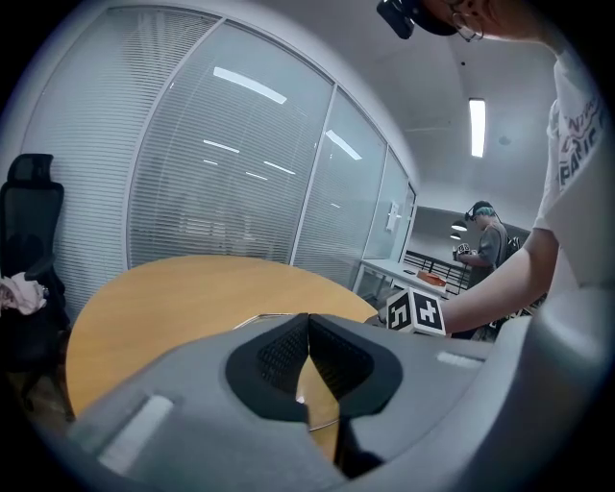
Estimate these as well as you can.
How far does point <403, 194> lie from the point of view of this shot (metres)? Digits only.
2.328
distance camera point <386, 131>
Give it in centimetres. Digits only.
160.0
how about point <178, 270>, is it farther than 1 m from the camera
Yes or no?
no
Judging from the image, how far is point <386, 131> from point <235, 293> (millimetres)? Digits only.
2517
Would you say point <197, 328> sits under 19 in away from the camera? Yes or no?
yes
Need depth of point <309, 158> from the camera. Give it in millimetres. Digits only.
1016
